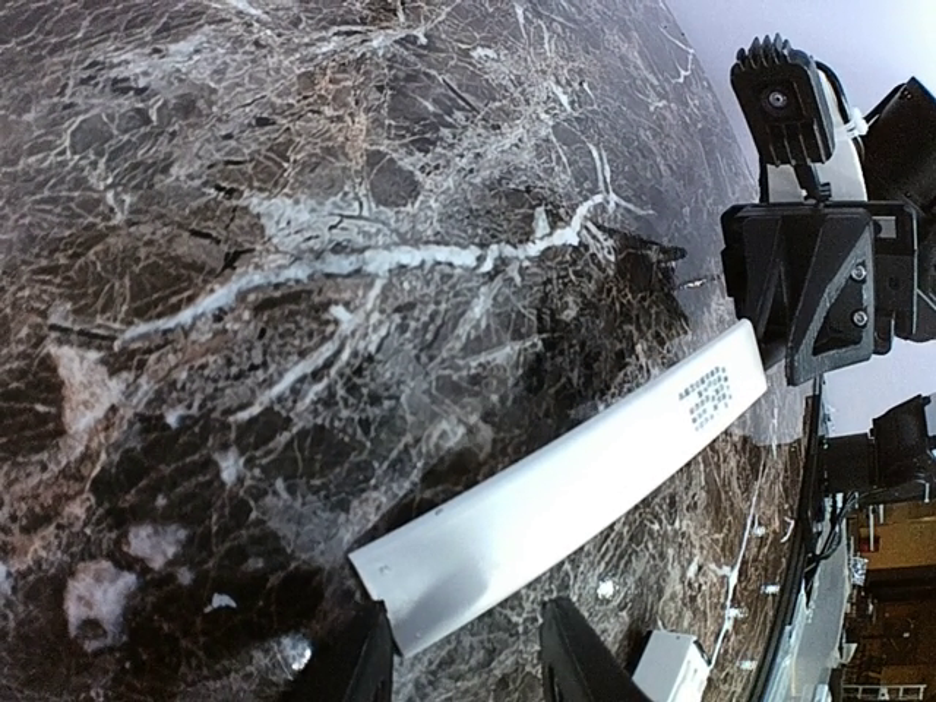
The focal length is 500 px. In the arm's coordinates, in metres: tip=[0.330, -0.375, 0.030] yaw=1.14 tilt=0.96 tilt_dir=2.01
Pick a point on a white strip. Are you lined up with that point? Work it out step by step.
White strip: pixel (459, 559)
Spot straight below the gripper: (441, 611)
Gap right in the picture ~ 0.004 m
Gap up in the picture ~ 0.012 m
Picture right, in the arm's axes = (cos(yaw), sin(yaw)) = (cos(1.14), sin(1.14)) = (0.418, 0.909)
Picture up, in the arm's axes = (-sin(yaw), cos(yaw)) = (-0.909, 0.418)
Move = gap right * picture right + gap up * picture up = 0.004 * (0.418, 0.909) + 0.012 * (-0.909, 0.418) = (-0.009, 0.009) m
Goal = tip + move = (0.330, -0.375) + (-0.009, 0.009) = (0.321, -0.366) m
Length of the move = sqrt((-0.009)**2 + 0.009**2) = 0.013 m
Lined up (within 0.02 m)? 0.013 < 0.02, so yes
